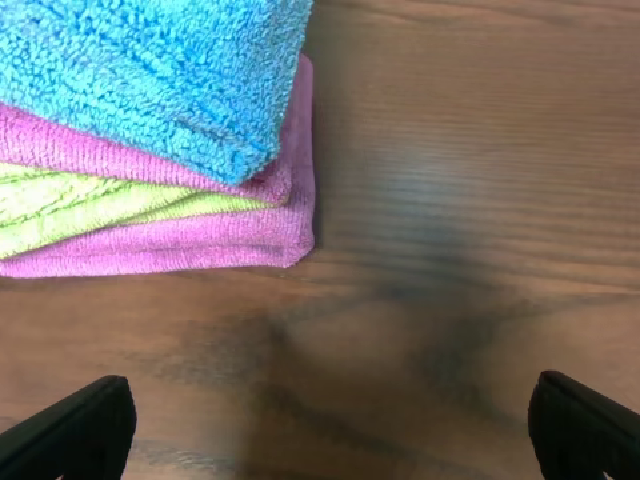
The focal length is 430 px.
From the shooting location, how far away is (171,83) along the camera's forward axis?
0.352ft

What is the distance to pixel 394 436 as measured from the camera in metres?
0.17

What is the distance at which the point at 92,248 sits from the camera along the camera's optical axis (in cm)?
18.5

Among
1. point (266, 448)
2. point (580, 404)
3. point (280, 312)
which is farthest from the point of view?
point (280, 312)

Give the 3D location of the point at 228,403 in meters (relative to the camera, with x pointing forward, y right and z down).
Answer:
(0.178, -0.038, 0.067)

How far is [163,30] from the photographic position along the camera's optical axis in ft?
0.34

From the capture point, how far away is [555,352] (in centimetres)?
18.3

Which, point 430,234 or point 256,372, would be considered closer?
point 256,372

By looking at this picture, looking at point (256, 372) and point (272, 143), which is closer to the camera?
point (272, 143)

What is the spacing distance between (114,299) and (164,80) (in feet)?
0.42

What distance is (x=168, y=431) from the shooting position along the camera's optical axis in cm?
17.4

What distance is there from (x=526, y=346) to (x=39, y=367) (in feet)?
0.69

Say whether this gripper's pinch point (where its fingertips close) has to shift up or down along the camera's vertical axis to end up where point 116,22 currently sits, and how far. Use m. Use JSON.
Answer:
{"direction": "up", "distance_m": 0.084}

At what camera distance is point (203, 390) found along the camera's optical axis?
181 millimetres

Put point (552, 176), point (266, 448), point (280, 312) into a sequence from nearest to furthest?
point (266, 448)
point (280, 312)
point (552, 176)

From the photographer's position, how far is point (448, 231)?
21.0 centimetres

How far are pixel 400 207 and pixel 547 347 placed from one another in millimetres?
91

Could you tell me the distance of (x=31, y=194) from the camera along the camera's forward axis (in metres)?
0.16

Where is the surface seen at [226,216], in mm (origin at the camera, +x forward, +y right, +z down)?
(180, -39, -10)

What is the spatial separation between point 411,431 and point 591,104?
0.674 feet

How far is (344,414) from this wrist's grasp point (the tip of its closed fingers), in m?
0.09

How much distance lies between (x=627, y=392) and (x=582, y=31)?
0.719 ft

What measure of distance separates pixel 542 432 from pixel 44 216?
179 millimetres

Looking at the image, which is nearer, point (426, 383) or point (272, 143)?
point (272, 143)

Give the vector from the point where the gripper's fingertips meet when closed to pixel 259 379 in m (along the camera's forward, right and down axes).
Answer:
(0.087, -0.025, 0.025)

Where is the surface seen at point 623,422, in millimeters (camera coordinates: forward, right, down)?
(66, 47, 28)

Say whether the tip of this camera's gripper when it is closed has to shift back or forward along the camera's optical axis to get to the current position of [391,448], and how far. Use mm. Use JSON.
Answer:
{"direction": "forward", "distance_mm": 74}
